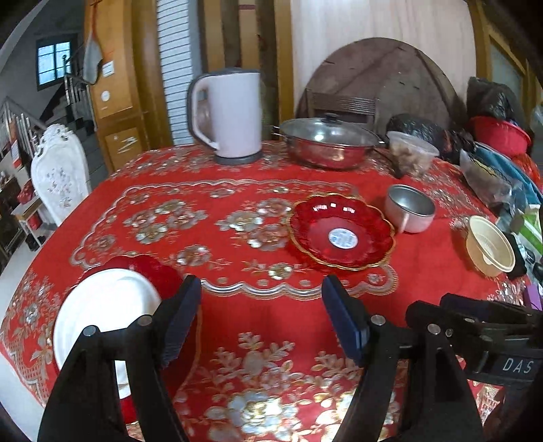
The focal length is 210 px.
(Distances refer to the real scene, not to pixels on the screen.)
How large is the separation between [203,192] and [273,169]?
6.89 inches

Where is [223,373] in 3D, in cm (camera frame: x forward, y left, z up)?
(16.4, 3.6, -14.7)

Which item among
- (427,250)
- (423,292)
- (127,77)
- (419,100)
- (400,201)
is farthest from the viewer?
(419,100)

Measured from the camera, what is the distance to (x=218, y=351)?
0.182 metres

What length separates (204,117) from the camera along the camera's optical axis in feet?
1.534

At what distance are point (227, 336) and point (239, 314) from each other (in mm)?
29

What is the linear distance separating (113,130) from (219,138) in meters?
0.967

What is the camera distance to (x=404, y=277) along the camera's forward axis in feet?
0.767

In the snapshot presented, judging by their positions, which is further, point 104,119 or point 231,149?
point 104,119

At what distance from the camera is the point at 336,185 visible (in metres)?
0.423

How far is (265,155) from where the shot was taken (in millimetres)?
565

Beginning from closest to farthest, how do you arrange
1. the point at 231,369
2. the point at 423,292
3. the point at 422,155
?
the point at 231,369 → the point at 423,292 → the point at 422,155

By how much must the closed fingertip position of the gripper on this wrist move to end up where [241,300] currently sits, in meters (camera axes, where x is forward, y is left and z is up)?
(0.101, 0.022, -0.055)

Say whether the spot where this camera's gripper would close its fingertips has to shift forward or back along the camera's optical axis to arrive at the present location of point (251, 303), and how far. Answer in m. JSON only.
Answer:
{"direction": "forward", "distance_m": 0.098}

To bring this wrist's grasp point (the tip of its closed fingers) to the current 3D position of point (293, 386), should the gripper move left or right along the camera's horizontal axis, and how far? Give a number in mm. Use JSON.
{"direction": "right", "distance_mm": 30}

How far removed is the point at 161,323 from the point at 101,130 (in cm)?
142.3

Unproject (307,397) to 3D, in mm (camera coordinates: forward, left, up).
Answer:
(140, -43, -161)

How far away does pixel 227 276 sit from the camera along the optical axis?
259mm

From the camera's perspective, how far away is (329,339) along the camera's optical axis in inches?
7.36

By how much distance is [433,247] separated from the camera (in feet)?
0.871

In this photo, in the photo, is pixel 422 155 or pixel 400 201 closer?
pixel 400 201

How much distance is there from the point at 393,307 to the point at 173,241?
32.7 centimetres

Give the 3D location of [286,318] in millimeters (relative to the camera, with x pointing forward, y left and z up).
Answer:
(211, -28, -104)

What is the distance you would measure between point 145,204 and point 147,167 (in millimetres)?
231

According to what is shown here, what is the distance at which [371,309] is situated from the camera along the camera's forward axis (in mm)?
207

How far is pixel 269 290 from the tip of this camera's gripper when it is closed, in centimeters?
12.0

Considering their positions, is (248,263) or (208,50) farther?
(208,50)
